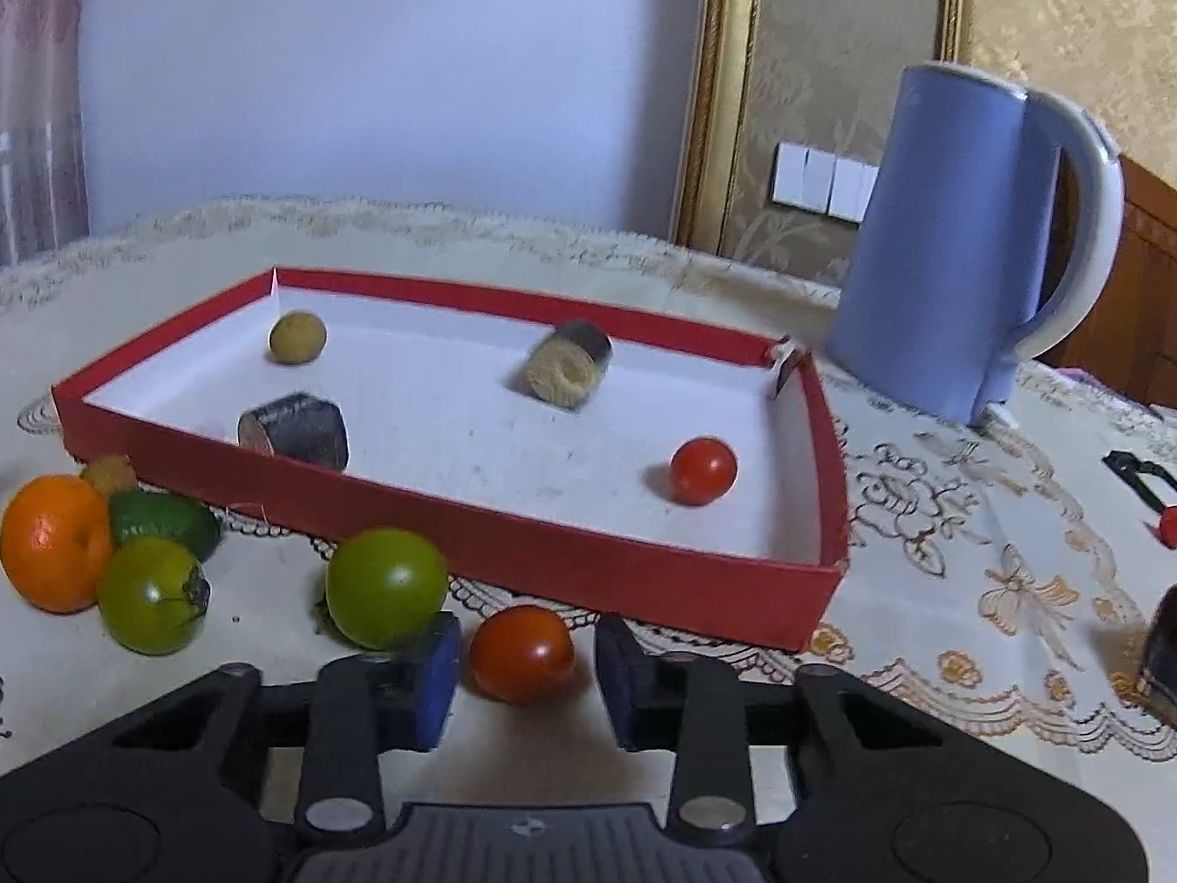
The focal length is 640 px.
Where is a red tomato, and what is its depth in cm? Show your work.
Location: (522, 658)
Edges: (508, 608), (532, 702)
Size in the image = √((532 - 508)² + (702 - 608)²) = 97 px
Real size ≈ 2.6 cm
Distance = focal length × real size / size in the image = 640 × 2.6 / 97 = 17.2 cm
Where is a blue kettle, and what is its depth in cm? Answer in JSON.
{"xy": [938, 321], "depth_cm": 33.6}
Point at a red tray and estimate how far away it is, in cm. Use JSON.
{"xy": [417, 362], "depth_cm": 33.7}
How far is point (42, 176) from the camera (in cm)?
95.8
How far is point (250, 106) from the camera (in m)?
0.938
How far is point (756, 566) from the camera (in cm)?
17.0
